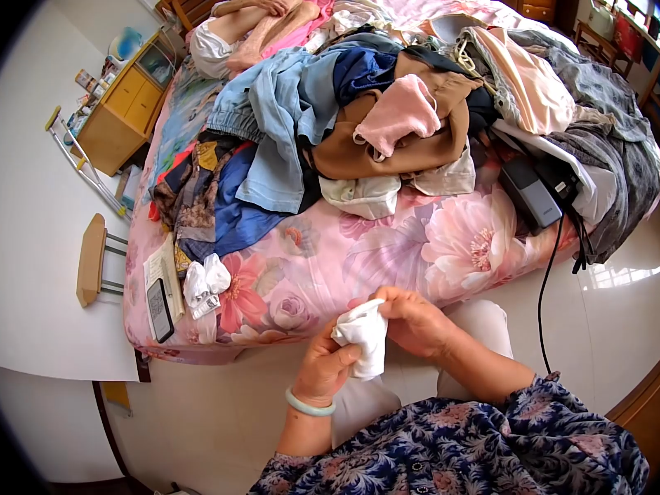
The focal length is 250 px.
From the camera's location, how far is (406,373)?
793 millimetres

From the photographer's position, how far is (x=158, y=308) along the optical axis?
0.531 m

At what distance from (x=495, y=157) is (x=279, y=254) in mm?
444

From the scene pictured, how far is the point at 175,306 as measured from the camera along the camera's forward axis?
51.2 centimetres

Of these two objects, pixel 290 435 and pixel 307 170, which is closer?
pixel 290 435

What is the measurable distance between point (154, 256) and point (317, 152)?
567 millimetres

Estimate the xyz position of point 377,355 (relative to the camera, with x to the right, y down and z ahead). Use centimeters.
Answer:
(5.6, 13.1, 28.1)

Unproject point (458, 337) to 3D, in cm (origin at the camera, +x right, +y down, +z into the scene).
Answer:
(16.8, 12.0, 28.8)

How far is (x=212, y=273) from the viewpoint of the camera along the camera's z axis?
1.536ft

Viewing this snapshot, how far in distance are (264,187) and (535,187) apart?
499 millimetres

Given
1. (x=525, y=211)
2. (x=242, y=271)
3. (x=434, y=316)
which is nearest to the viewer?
(x=434, y=316)

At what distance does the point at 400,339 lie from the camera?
1.080ft

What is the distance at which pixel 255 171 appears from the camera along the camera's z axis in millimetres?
474

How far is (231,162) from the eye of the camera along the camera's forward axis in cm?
50.4

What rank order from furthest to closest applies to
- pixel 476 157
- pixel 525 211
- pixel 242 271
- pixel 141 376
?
pixel 141 376
pixel 242 271
pixel 476 157
pixel 525 211

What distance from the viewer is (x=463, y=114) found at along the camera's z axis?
325mm

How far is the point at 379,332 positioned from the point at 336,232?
0.658 feet

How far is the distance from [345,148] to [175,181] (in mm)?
458

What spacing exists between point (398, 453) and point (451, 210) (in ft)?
1.191

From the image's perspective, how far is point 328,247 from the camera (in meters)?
0.436

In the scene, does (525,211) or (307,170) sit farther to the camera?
(307,170)

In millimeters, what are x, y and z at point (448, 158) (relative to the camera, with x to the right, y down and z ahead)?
(179, -135, 338)
